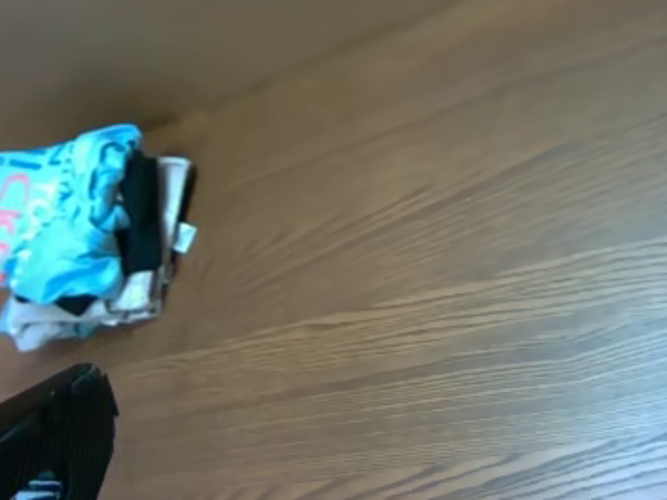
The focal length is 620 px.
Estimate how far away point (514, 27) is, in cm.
73.5
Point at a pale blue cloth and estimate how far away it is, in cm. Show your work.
Location: (57, 214)
Edge pixels: (54, 301), (68, 143)
Size in pixels = √((68 − 54)² + (301 − 143)²) = 159 px
Physical size ≈ 20.7 cm
Distance = focal length × physical size ÷ size in pixels = 620 × 20.7 ÷ 159 = 80.7 cm
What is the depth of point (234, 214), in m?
0.816
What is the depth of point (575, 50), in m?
0.683
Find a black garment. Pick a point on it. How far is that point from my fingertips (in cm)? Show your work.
Where the fingertips would meet: pixel (398, 399), depth ≈ 9.5 cm
Black garment: pixel (137, 239), depth ≈ 77.5 cm
Ahead = object depth − fingertip depth = 77.5 − 9.5 = 68.0 cm
Right of the fingertips ≈ -33.2 cm
Down from the fingertips ≈ 4.9 cm
Total distance = √(ahead² + right² + down²) = √(68.0² + (-33.2)² + 4.9²) = 75.8 cm
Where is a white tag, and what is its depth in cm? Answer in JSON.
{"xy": [184, 235], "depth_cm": 83.5}
